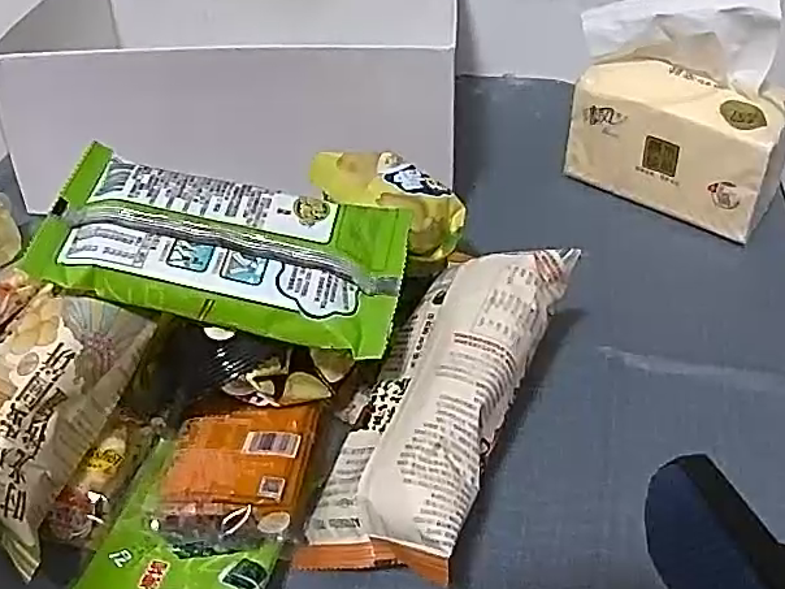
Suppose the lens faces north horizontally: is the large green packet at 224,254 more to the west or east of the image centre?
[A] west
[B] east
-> A
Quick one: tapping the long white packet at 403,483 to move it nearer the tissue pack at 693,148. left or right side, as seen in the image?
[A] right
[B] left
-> B
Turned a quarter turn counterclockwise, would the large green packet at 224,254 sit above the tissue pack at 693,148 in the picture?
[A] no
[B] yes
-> A
